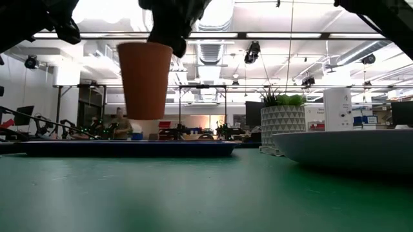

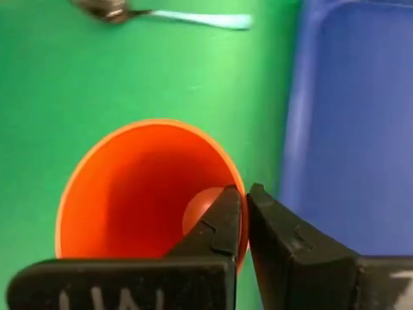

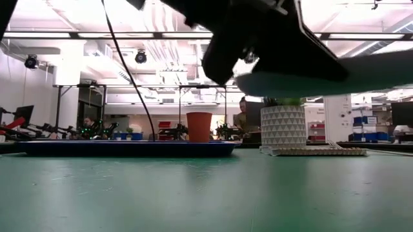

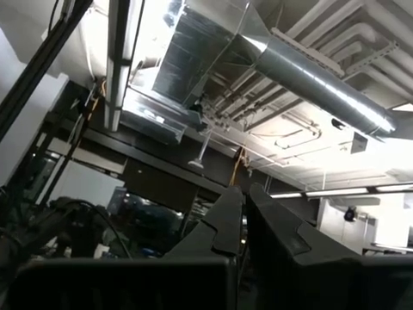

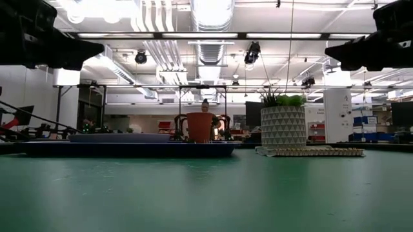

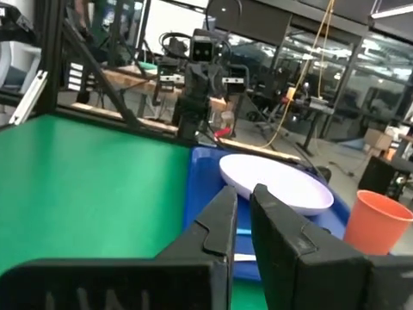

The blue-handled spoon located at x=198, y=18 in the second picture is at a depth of 325mm.
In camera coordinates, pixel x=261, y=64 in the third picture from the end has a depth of 1938mm.
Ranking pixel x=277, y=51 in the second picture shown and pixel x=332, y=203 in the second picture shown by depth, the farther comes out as pixel x=277, y=51 in the second picture shown.
